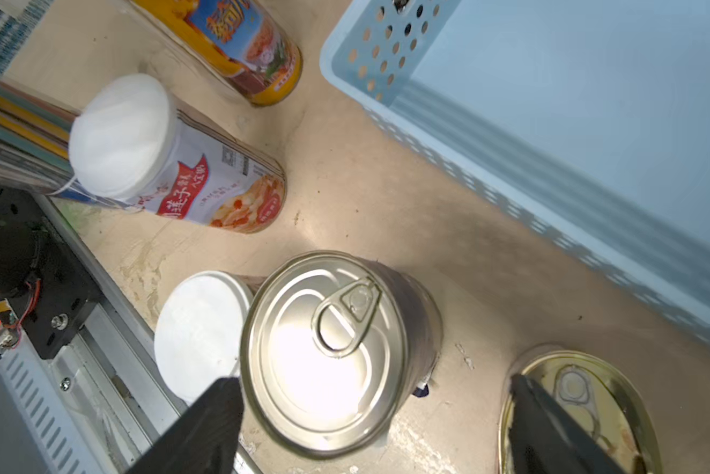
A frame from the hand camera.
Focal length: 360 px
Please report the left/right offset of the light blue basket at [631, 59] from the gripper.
right 170 millimeters
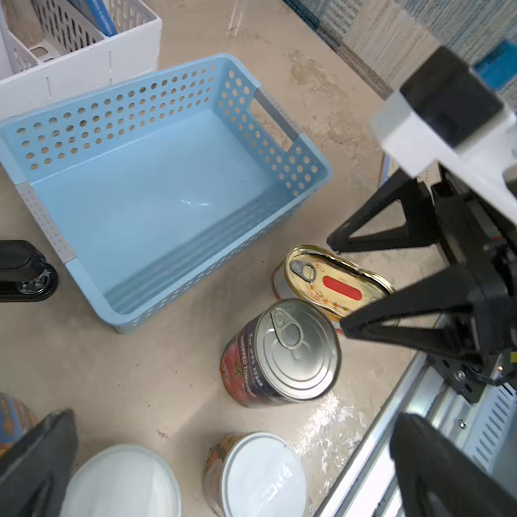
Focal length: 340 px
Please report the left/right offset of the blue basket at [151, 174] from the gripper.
left 106 millimeters
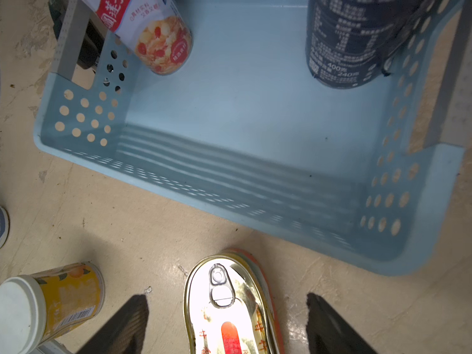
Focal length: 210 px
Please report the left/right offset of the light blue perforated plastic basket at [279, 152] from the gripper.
right 50 millimeters
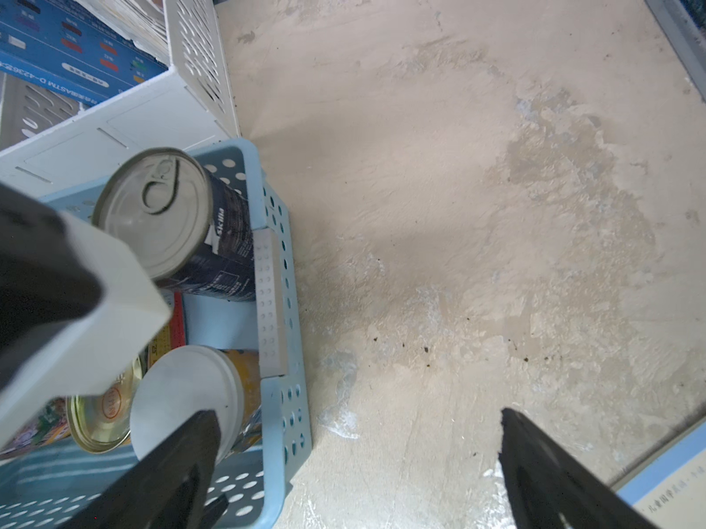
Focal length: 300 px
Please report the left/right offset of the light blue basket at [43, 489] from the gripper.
left 268 millimeters
